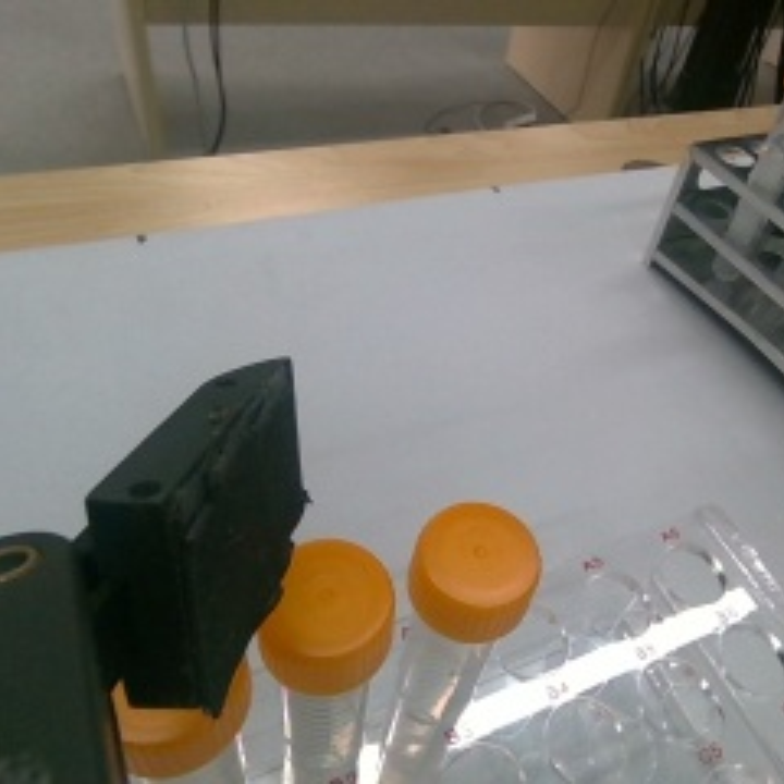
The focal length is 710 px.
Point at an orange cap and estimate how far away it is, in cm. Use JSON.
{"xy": [331, 625], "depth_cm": 10.2}
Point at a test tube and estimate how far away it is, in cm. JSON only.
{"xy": [475, 563], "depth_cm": 11.2}
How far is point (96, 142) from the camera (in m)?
1.655
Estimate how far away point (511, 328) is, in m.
0.342
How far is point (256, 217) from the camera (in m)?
0.405
